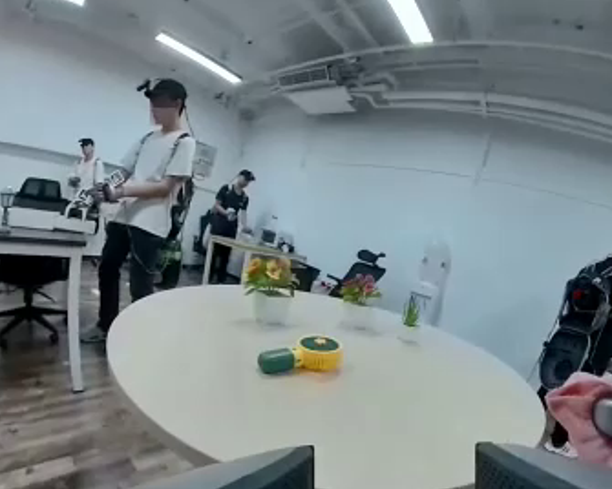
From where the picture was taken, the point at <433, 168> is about 10.7 feet away.
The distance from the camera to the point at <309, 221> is 14.2 feet.
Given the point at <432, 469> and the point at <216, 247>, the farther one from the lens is the point at <216, 247>.
